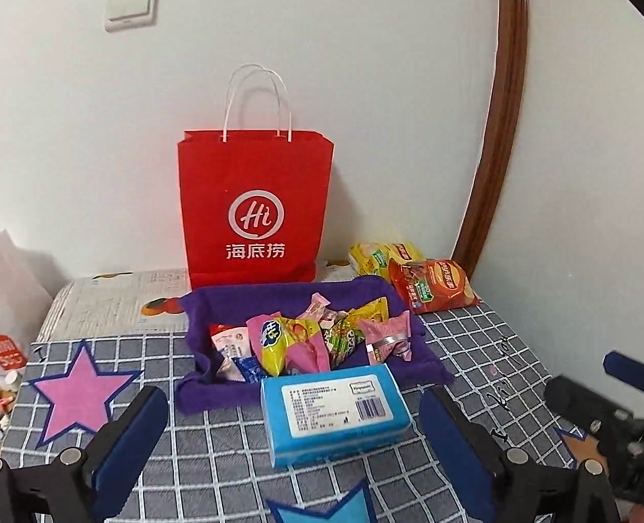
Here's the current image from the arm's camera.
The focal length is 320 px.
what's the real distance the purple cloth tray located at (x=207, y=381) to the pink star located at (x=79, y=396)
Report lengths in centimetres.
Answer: roughly 19.5 centimetres
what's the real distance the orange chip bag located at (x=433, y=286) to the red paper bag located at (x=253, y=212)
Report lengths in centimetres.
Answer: roughly 35.6 centimetres
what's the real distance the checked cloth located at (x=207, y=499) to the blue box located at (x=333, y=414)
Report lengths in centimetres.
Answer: roughly 16.5 centimetres
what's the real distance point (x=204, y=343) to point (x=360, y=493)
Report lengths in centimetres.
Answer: roughly 27.8 centimetres
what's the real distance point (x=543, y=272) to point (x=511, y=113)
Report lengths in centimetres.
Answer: roughly 39.3 centimetres
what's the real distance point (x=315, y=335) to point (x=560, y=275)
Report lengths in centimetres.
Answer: roughly 57.8 centimetres
